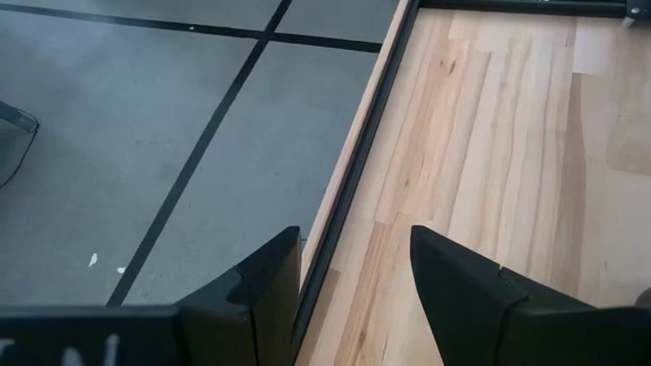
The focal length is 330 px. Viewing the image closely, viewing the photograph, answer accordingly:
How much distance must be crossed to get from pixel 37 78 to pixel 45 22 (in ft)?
2.068

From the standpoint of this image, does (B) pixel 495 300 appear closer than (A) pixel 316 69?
Yes

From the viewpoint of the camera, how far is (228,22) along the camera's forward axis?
2080 millimetres

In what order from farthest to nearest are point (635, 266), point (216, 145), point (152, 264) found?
1. point (216, 145)
2. point (152, 264)
3. point (635, 266)

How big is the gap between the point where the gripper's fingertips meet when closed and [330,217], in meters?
0.333

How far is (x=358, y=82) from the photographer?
1654mm

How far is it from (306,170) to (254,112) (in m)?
0.469

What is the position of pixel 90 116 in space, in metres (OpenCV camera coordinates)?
(-1.415, -0.416, 1.938)

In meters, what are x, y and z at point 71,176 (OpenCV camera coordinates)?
(-1.381, -0.054, 1.756)

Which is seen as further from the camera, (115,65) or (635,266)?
(115,65)

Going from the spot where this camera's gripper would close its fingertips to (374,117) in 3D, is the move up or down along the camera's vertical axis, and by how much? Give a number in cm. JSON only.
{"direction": "up", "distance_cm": 12.4}

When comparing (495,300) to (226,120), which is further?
(226,120)

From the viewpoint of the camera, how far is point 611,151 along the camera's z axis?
0.417 m

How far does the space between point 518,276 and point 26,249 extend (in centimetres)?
217.2

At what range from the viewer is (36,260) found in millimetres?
1559

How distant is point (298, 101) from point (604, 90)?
1370 millimetres

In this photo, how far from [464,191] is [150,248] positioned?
4.759ft

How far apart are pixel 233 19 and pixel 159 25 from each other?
56.0 cm

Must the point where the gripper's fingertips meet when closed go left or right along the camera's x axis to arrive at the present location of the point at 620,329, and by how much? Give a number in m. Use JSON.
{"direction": "right", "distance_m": 0.024}

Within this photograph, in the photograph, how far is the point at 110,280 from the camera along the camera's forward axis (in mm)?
1437

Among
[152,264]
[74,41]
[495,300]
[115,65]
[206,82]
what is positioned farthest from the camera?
[74,41]

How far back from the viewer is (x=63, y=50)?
2296mm

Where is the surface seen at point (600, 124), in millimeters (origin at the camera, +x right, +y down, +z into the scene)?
(364, -83, 435)

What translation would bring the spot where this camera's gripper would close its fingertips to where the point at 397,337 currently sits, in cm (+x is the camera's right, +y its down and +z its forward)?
(6.9, 15.3, 26.5)

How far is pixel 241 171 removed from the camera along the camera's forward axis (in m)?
1.558

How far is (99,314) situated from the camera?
3.5 cm

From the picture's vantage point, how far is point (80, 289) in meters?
1.445
